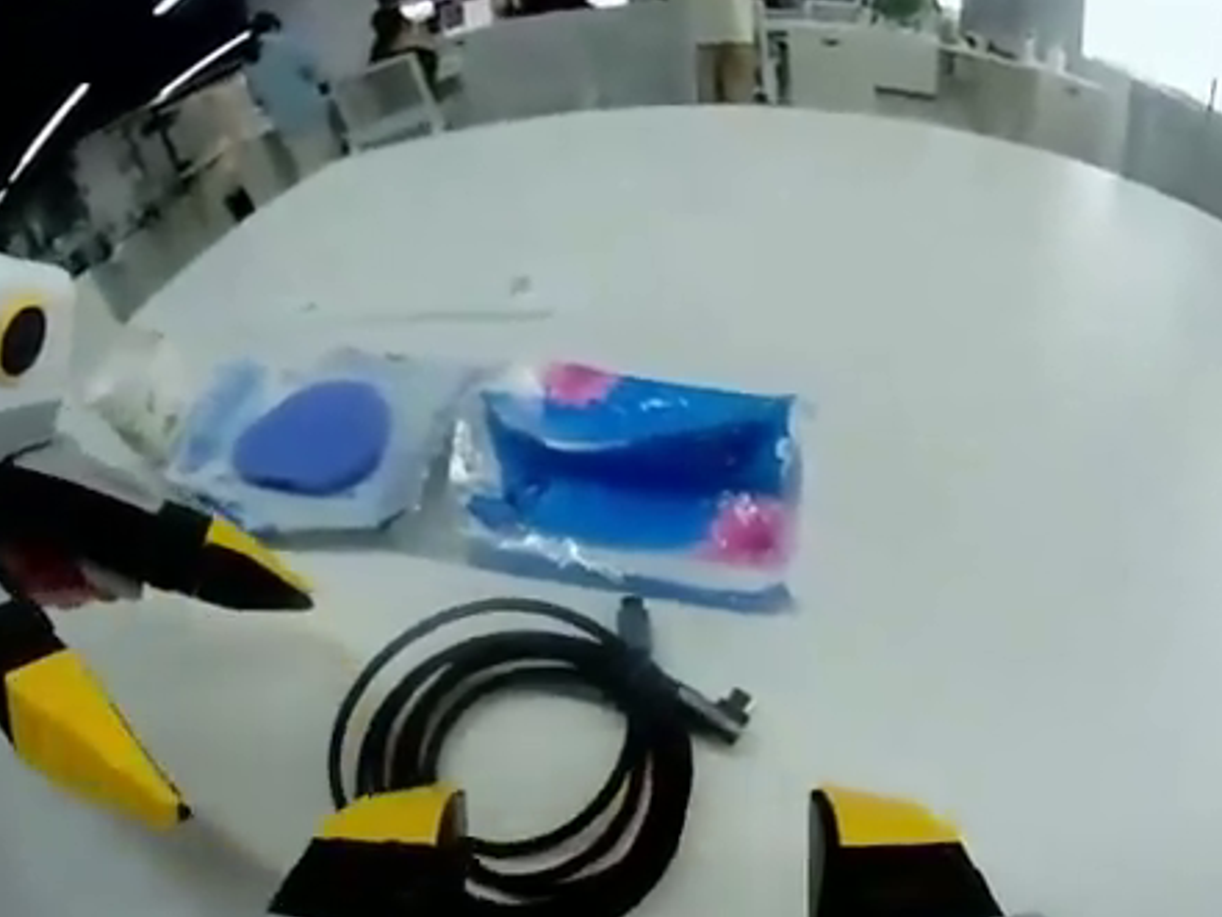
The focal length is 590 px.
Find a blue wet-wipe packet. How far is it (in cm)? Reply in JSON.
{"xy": [619, 480], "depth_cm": 22.8}
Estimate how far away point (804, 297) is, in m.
0.314
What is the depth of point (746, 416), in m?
0.203
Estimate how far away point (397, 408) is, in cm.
28.2
